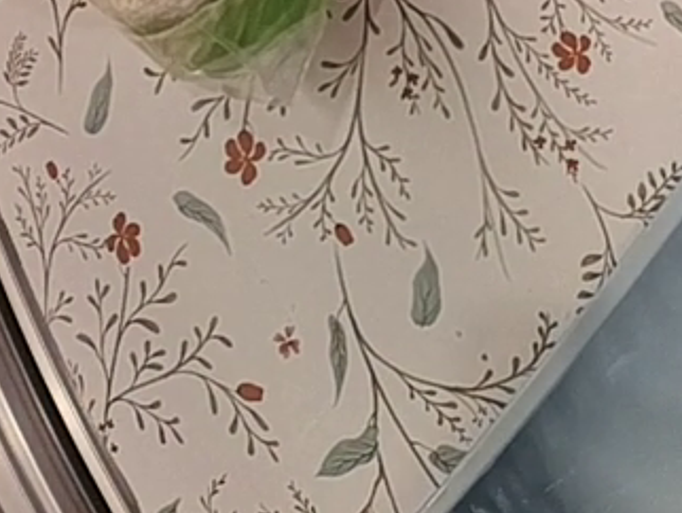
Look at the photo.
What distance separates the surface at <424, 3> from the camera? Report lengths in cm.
23.8 cm
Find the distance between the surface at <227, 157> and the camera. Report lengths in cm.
26.6 cm
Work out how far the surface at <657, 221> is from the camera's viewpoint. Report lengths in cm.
14.1 cm
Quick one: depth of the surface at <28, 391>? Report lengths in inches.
12.4 in
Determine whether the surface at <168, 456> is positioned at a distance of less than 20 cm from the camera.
no
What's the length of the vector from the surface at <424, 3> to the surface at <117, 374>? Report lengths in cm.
18.9 cm
